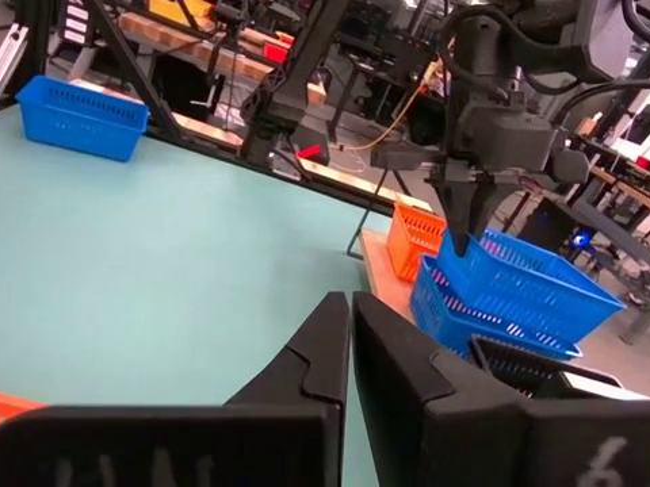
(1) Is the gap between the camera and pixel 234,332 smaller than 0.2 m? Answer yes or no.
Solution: No
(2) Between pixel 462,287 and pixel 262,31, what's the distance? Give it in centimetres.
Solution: Roughly 142.7 cm.
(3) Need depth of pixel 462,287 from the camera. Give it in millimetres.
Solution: 405 mm from the camera.
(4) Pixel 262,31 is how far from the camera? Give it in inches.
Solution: Somewhere near 60.9 in.
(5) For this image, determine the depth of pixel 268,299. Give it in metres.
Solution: Estimated at 0.471 m.
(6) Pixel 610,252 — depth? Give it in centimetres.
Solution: That's 328.9 cm.
